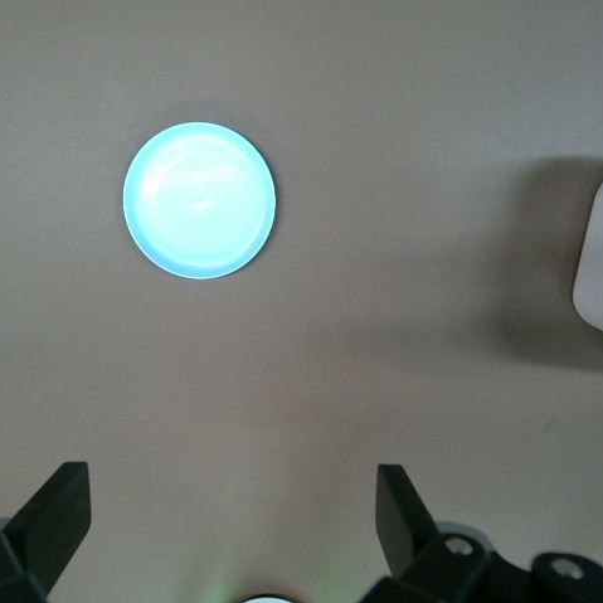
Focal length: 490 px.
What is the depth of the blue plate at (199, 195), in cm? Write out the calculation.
True span ≈ 18.5 cm
Edge pixels: (199, 122), (199, 278)
Span in pixels = 278 - 122 = 156 px
Depth = focal length * true span / span in pixels = 490 * 18.5 / 156 = 58.1 cm
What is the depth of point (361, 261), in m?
0.607
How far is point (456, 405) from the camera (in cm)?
64.0
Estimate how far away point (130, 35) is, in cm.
56.6
